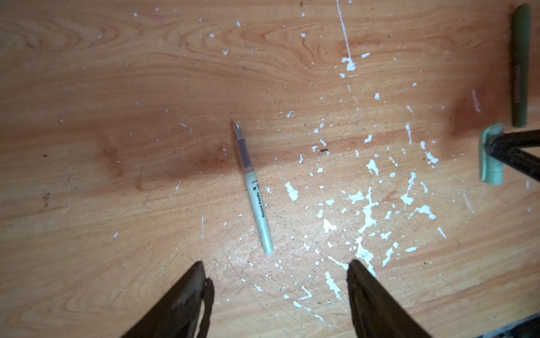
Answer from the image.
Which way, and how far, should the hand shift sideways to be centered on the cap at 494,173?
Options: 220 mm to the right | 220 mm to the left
220 mm to the right
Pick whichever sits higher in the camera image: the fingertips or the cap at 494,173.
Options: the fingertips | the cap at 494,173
the cap at 494,173
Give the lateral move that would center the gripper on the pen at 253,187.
19 mm to the left
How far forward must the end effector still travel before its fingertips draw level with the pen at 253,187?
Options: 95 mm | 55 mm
95 mm
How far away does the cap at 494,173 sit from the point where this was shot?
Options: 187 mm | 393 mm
187 mm
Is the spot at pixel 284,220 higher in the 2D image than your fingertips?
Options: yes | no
yes
